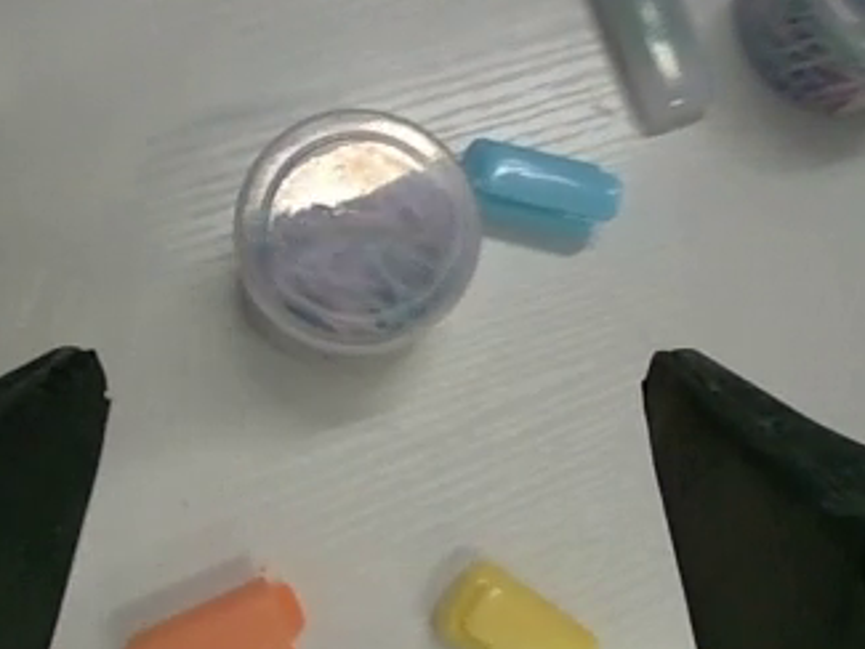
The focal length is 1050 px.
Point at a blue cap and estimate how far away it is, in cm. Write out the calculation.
Pixel: (541, 192)
Edge pixels: (524, 246), (547, 153)
Size in pixels = √((547 - 524)² + (246 - 153)²) = 96 px
True size ≈ 2.9 cm
Distance = focal length × true size / size in pixels = 1050 × 2.9 / 96 = 31.7 cm
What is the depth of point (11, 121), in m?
0.293
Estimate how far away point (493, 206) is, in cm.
29.7
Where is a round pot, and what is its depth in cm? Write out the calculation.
Pixel: (357, 232)
Edge pixels: (235, 232), (480, 232)
Size in pixels = 480 - 235 = 245 px
True size ≈ 5.9 cm
Distance = focal length × true size / size in pixels = 1050 × 5.9 / 245 = 25.3 cm
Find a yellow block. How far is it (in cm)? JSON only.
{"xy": [520, 634], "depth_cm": 27.1}
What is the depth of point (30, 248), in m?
0.287
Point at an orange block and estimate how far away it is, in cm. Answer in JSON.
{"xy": [214, 647], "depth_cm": 25.8}
